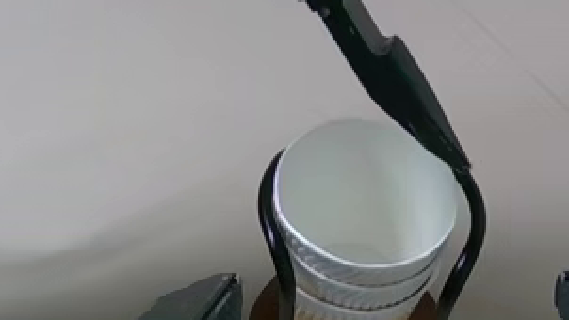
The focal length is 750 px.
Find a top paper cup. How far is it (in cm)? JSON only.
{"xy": [362, 200], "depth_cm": 30.6}
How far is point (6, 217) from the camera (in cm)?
41.9
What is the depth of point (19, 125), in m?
0.457
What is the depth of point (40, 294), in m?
0.395
